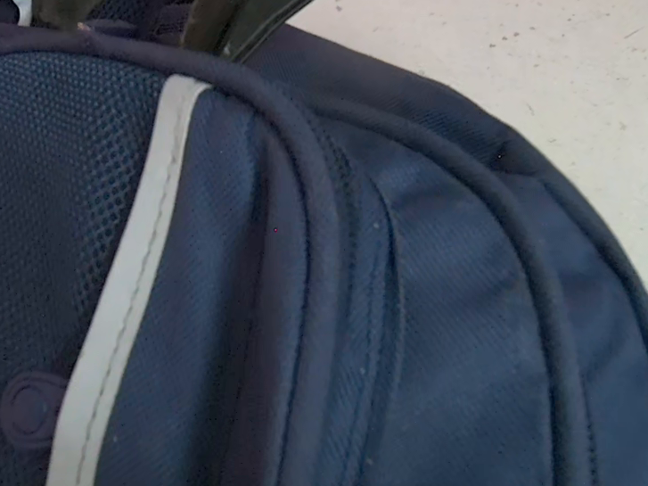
Measured from the camera, the surface at (107, 438) is 10.6 cm away.
The nearer to the camera, of the surface at (7, 422) and the surface at (632, 94), is the surface at (7, 422).
As the crow flies, the surface at (632, 94) to the surface at (7, 422) is 26.7 cm.
The depth at the surface at (242, 81) is 11.2 cm.
The estimated depth of the surface at (121, 207) from the camera is 11.7 cm.
